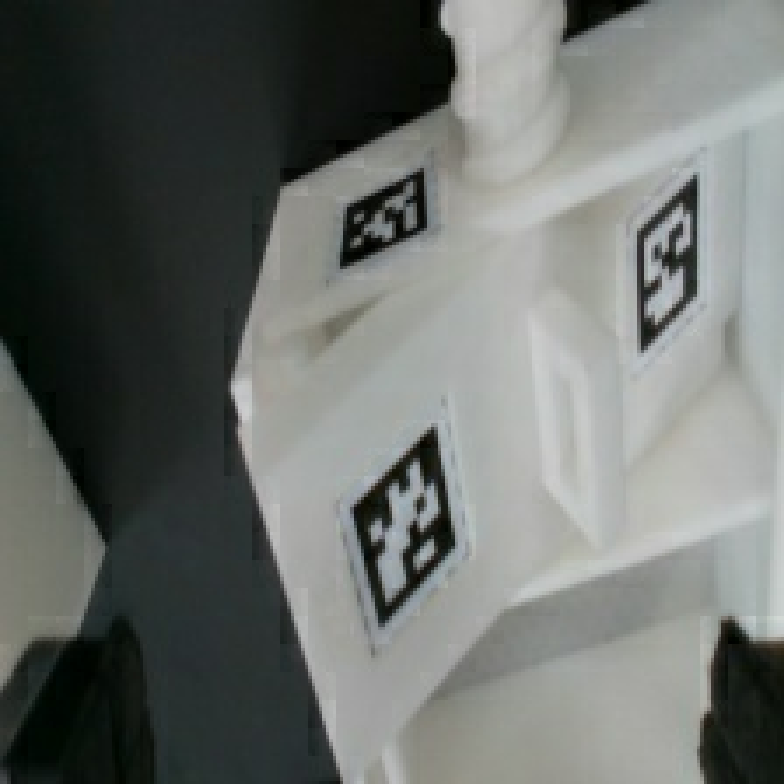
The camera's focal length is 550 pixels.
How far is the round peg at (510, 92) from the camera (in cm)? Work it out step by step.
Real size ≈ 2.3 cm
Edges: (452, 95), (564, 90)
Size in pixels = √((564 - 452)² + (95 - 90)²) = 112 px
Distance from the camera = focal length × real size / size in pixels = 550 × 2.3 / 112 = 11.3 cm
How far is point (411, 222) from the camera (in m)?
0.121
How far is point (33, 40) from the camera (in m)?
0.143
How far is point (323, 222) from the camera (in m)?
0.135
